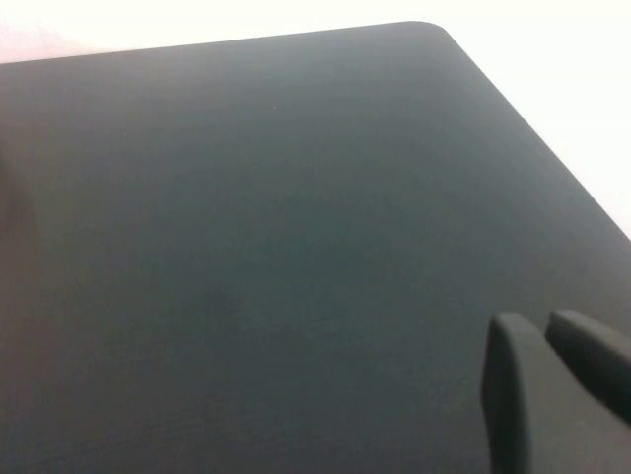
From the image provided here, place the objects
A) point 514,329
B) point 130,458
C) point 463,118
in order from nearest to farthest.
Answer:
1. point 514,329
2. point 130,458
3. point 463,118

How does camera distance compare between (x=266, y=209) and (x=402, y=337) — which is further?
(x=266, y=209)

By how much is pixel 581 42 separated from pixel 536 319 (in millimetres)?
263

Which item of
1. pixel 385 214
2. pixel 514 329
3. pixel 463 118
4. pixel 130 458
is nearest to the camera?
pixel 514 329

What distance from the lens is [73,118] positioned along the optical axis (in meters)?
0.463

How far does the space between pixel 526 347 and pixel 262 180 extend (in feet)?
1.067

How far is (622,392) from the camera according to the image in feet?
0.276

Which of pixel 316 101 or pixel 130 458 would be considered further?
pixel 316 101

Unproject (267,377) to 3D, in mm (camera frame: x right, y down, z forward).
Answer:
(-19, 66, 293)

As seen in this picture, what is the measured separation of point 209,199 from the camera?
39.3cm

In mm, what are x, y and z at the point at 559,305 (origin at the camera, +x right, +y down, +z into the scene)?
(140, 34, 331)

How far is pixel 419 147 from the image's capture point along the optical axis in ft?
1.452

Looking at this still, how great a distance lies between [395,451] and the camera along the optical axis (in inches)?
10.49

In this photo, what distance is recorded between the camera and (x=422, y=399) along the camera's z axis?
0.286 m

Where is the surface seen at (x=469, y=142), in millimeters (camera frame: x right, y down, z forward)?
(122, -76, 448)

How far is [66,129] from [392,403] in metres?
0.322

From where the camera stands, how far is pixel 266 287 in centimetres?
33.6

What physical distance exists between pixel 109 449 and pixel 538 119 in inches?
17.28

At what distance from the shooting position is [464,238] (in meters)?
0.370

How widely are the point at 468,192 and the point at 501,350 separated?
304 millimetres

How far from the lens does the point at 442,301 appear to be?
331 mm

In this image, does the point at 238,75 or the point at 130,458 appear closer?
the point at 130,458

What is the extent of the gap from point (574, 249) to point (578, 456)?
13.13 inches
